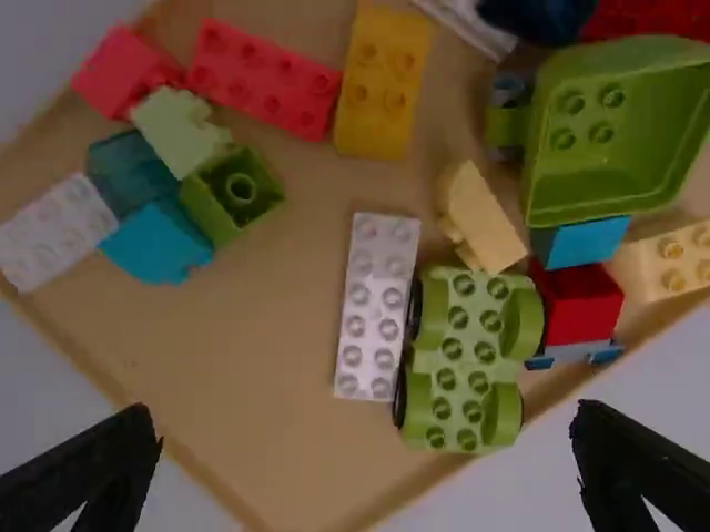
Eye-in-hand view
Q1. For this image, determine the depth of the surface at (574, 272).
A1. 20.4 cm

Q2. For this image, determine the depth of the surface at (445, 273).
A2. 20.0 cm

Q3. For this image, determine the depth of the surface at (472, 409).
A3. 21.1 cm

